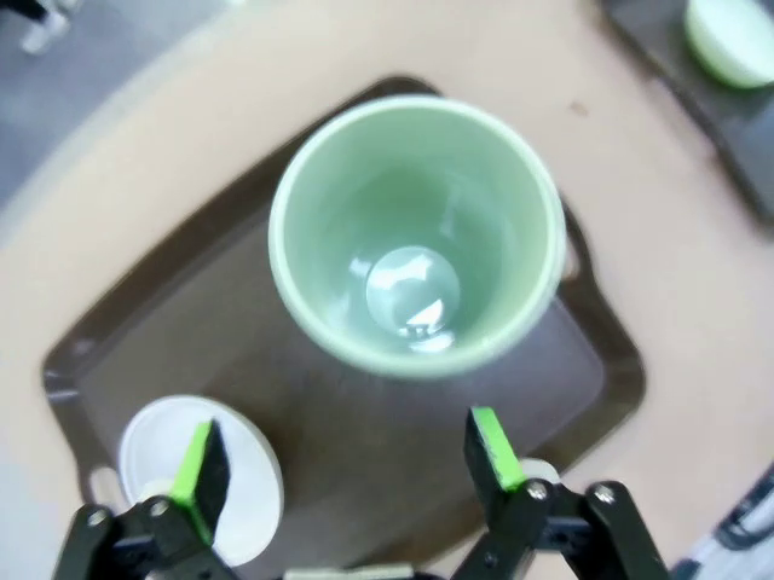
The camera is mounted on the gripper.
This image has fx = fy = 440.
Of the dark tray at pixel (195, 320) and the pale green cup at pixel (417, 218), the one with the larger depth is the dark tray.
